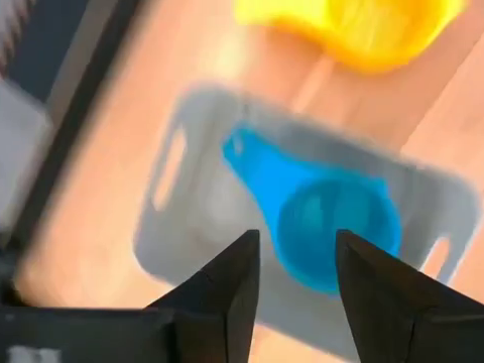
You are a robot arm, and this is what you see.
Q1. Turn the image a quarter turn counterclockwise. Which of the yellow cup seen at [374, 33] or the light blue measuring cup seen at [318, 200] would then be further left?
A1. The yellow cup.

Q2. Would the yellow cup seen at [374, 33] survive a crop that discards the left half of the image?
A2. Yes.

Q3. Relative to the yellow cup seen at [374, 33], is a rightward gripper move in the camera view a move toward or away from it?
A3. Toward.

